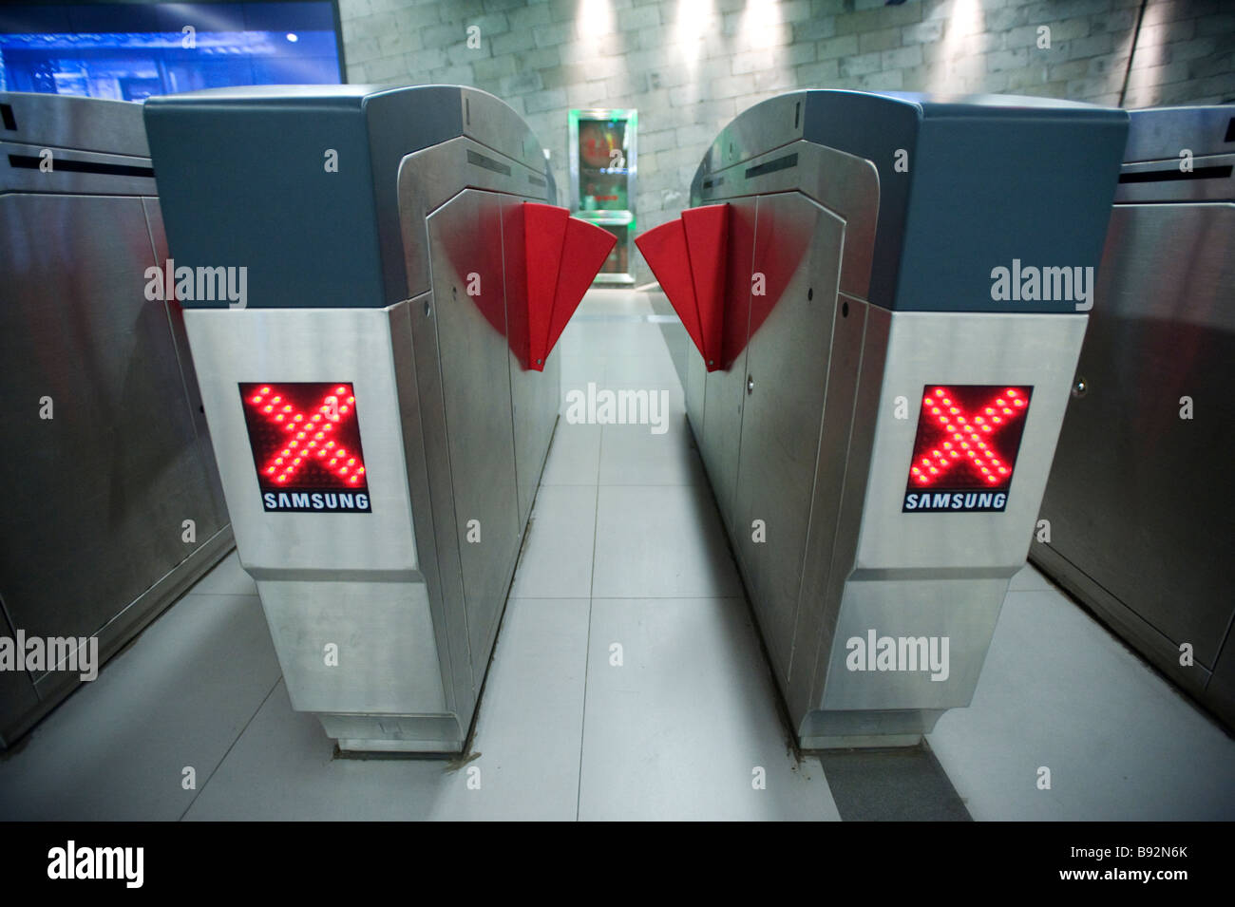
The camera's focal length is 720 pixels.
Operator: For a two-finger grasp, how wide is the grey plastic top cover at [955, 182]?
Robot: It measures about 244 millimeters.
Operator: Report the longest visible dimension of the stainless steel panel at [476, 404].
Robot: It comes to about 851 millimeters.
Operator: how long is the red flap barrier at [693, 273]
Robot: My estimate is 369 millimeters.
Operator: Which object lies further away from the lens, the red flap barrier at [693, 273] or the grey plastic top cover at [955, 182]?
Robot: The red flap barrier is the more distant one.
